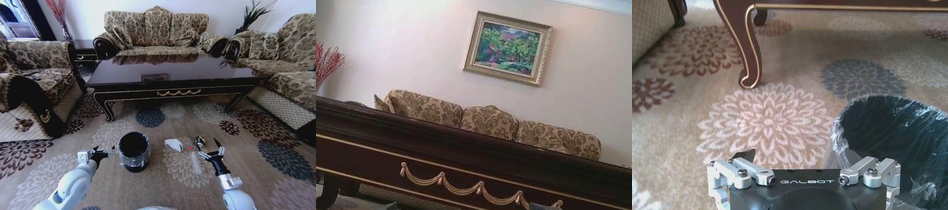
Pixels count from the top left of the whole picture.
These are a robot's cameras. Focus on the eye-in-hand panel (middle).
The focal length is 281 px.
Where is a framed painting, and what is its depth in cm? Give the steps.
Pixel: (507, 46)
Endpoints: (470, 40), (546, 57)
Span in the image = √((546 - 470)² + (57 - 40)²) = 78 px
Physical span ≈ 80.0 cm
Distance from the camera = focal length × physical span / span in the image = 281 × 80.0 / 78 = 288.2 cm
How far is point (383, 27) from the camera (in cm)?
301.3
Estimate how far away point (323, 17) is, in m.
3.057
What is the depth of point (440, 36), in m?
2.973
